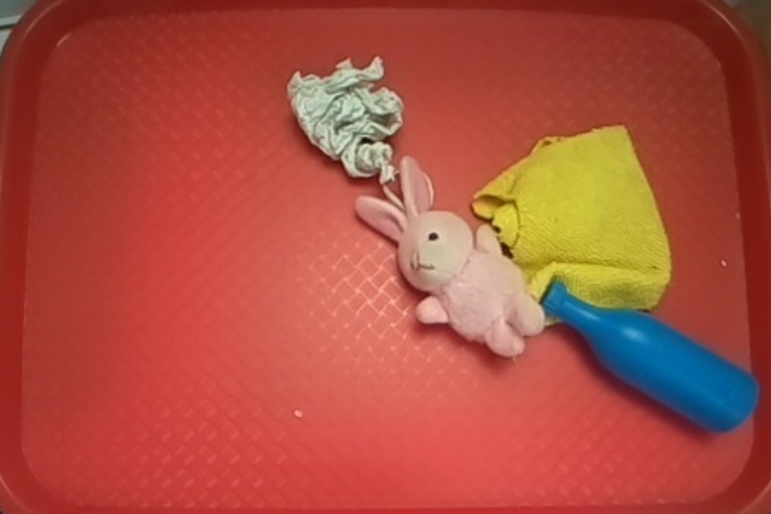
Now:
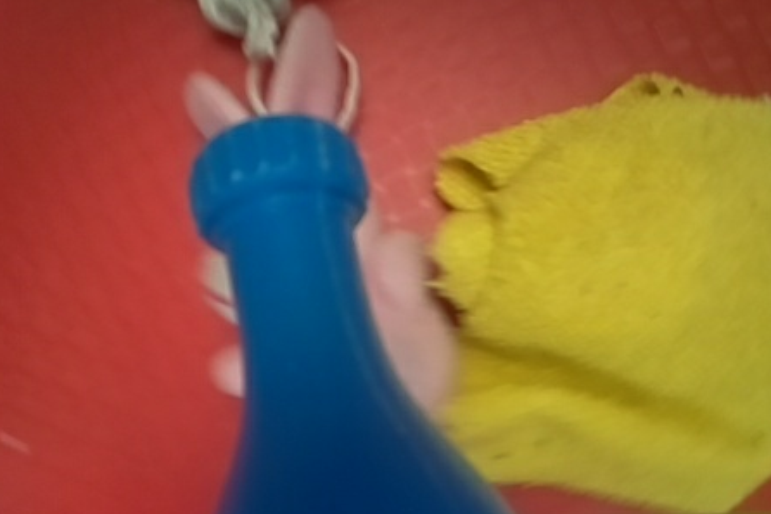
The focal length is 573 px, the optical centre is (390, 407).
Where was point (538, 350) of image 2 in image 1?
[547, 252]
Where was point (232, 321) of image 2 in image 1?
[398, 302]
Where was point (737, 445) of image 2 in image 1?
[645, 269]
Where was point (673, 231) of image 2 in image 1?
[579, 189]
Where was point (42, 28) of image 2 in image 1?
[257, 196]
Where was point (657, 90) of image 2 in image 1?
[550, 142]
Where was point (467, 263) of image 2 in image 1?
[509, 223]
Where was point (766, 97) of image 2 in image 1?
[593, 129]
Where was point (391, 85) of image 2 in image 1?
[435, 177]
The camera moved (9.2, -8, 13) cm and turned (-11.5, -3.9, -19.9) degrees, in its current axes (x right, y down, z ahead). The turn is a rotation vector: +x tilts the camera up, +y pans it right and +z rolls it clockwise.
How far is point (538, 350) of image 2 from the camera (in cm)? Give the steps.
Same point in image 1: (547, 252)
Lens distortion: small
Without the rotation = (547, 252) rotated by (11.5, 3.9, 19.9) degrees = (671, 195)
Disparity in y = 195 - 350 = -155 px
Pixels from centre = 195 - 407 = -212 px
Depth = (focal length · move down - pixels from centre · move ahead) / disparity = (573 · (-8) - (-212) · 13) / (-155) = (-4584 - (-2756)) / (-155) = -1828 / (-155) = 11.8 cm
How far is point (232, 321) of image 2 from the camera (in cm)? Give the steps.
Same point in image 1: (398, 302)
Lens distortion: small
Without the rotation = (398, 302) rotated by (11.5, 3.9, 19.9) degrees = (496, 195)
Disparity in x = 496 - 232 = 264 px
Pixels from centre = 496 - 390 = 106 px
Depth = (focal length · move right - pixels from centre · move ahead) / disparity = (573 · 9.2 - 106 · 13) / 264 = (5271.6 - 1378) / 264 = 3893.6 / 264 = 14.7 cm
